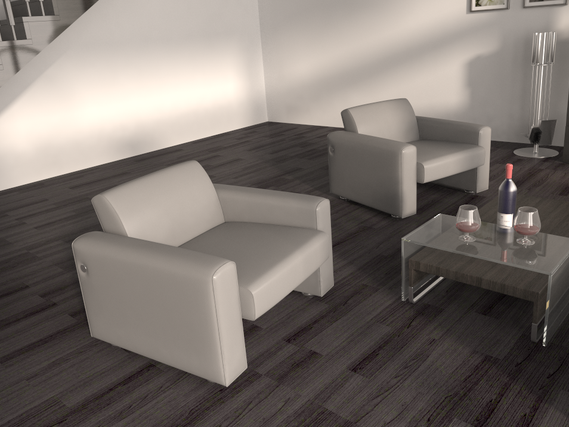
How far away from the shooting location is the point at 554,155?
4.99 m

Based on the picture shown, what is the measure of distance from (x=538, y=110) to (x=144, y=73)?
434 cm

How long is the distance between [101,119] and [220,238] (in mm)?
3997

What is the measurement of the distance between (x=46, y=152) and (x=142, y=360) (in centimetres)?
394

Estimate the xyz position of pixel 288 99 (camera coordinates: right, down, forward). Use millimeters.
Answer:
(64, -1642, 7553)

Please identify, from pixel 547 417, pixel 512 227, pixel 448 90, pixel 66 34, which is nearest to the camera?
pixel 547 417

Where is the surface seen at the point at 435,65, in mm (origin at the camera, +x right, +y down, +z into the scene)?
(1708, -1674, 5931)

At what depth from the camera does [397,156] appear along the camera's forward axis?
3551 millimetres

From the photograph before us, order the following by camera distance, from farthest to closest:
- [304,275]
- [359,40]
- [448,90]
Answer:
[359,40] → [448,90] → [304,275]

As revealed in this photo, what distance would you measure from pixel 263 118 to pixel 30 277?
5.10 meters

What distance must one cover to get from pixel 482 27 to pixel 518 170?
176 centimetres

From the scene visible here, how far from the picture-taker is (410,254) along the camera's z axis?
2633 millimetres

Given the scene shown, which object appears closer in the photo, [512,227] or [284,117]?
[512,227]

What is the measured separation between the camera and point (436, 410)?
6.39 feet

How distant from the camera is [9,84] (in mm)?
5187

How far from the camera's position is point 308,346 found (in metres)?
2.38

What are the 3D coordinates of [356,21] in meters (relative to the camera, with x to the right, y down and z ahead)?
(0.88, -2.36, 6.44)

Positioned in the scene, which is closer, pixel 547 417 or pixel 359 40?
pixel 547 417

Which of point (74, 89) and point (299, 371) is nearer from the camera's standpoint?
point (299, 371)

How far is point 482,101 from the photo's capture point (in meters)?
5.70

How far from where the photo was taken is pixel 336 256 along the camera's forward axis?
3.25 meters

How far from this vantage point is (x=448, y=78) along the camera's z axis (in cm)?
588

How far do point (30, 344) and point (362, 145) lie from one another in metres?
2.46
